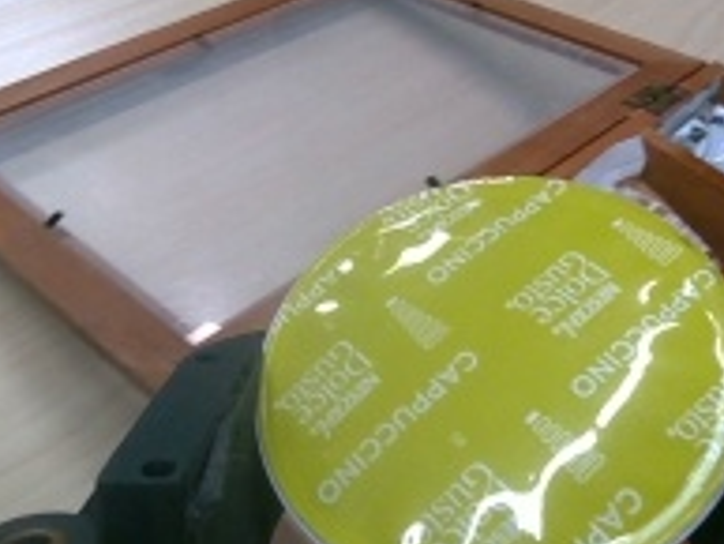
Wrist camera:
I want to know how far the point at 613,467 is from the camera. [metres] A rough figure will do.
about 0.08 m
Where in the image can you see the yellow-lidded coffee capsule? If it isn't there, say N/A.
508,384
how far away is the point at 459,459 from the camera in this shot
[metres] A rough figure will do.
about 0.08 m
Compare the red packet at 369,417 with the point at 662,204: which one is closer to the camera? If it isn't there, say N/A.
N/A
